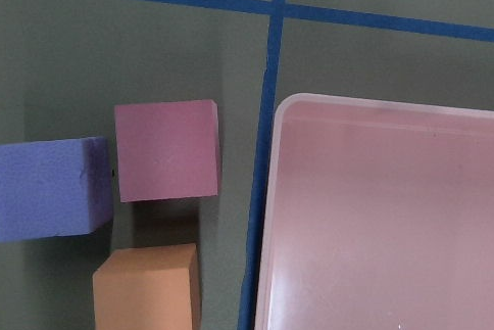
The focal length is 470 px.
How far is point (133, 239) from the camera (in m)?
0.348
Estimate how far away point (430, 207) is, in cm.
35.9
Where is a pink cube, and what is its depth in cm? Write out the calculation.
Location: (168, 146)
Edges: (118, 153), (219, 147)
Size in pixels = sqrt((219 - 118)**2 + (153 - 147)**2) = 101 px
True size ~ 6.1 cm
Depth = focal length * true size / size in pixels = 470 * 6.1 / 101 = 28.4 cm
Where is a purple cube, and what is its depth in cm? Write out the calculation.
Location: (48, 187)
Edges: (44, 141), (53, 235)
Size in pixels = sqrt((53 - 44)**2 + (235 - 141)**2) = 94 px
True size ~ 5.7 cm
Depth = focal length * true size / size in pixels = 470 * 5.7 / 94 = 28.5 cm
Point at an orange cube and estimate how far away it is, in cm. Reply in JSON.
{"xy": [146, 287], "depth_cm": 29.2}
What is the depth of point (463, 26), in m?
0.360
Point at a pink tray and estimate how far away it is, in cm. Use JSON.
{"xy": [427, 265], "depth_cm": 36.0}
